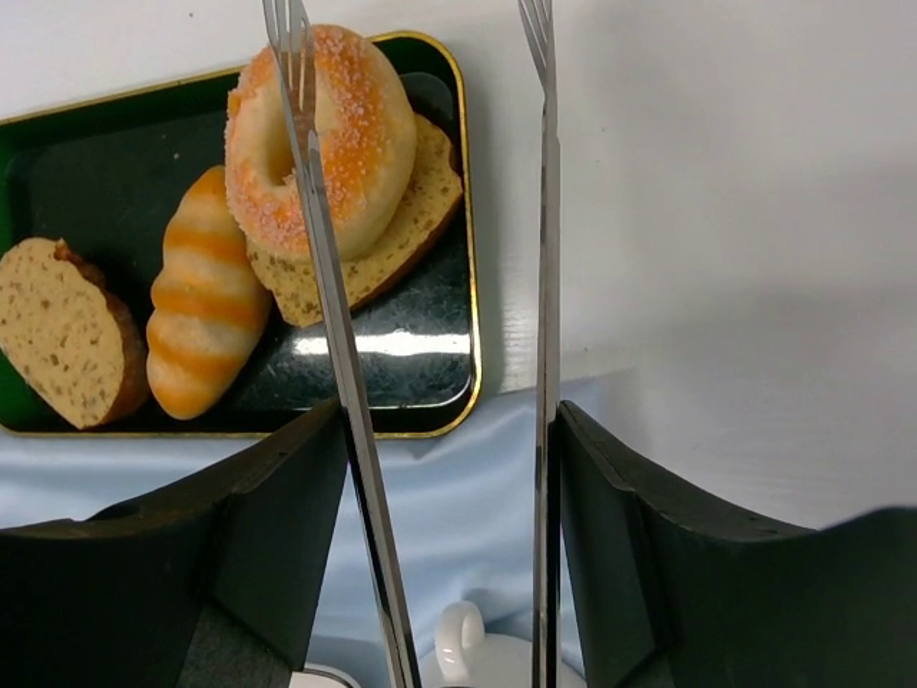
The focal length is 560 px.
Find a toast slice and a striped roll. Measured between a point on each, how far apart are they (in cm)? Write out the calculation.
Toast slice: pixel (389, 244), depth ≈ 24.7 cm
Striped roll: pixel (208, 307), depth ≈ 26.5 cm
Difference in the image plane ≈ 9.2 cm
Depth difference = 26.5 - 24.7 = 1.8 cm
Total distance = √(difference in the image plane² + depth difference²) = √(9.2² + 1.8²) = 9.4 cm
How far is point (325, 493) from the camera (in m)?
0.126
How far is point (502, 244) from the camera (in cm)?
26.0
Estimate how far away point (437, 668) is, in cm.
24.0
